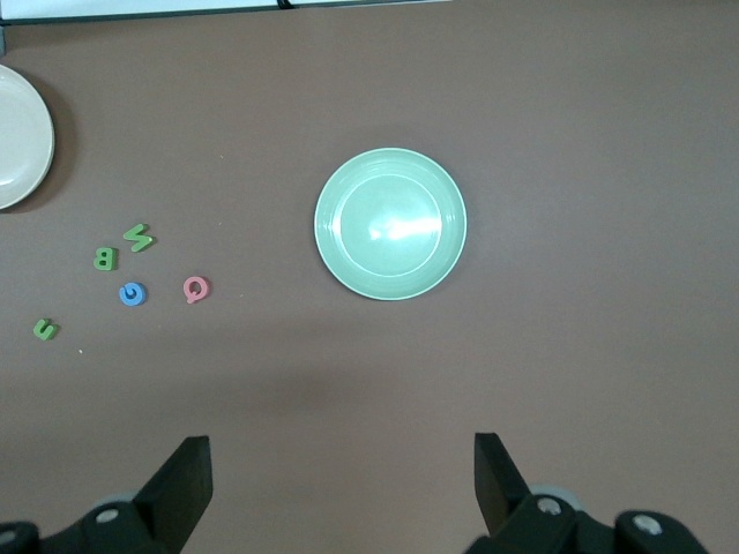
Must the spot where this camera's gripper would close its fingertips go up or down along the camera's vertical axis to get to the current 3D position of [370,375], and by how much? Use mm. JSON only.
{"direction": "down", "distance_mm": 72}

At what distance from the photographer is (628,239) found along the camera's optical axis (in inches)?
23.57

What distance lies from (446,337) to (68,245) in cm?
53.6

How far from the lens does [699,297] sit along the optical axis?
0.598 meters

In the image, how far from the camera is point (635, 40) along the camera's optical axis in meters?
0.592

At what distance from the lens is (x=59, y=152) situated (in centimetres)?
61.0

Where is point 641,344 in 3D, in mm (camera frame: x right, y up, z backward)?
(365, -89, -601)

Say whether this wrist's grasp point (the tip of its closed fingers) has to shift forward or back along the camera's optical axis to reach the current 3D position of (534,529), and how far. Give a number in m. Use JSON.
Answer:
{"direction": "back", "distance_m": 0.068}

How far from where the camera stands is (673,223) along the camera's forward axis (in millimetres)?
597

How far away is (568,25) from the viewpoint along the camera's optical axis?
1.946ft

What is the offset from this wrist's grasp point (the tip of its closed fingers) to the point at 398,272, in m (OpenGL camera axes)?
(0.046, 0.068, -0.435)

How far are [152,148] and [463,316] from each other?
0.482 metres

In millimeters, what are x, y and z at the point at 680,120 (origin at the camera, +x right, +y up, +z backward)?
(413, 212, -593)

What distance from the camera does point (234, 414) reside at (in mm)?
615

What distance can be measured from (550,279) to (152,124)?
1.906ft

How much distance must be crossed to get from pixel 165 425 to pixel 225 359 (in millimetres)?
126

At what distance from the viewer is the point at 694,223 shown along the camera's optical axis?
0.596 m

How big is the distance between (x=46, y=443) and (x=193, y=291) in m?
0.302

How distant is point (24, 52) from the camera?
0.608 meters

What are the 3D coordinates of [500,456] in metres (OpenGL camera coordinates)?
(0.037, -0.051, -0.128)

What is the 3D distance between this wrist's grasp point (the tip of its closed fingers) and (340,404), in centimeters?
46.3

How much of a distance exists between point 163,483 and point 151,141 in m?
0.601
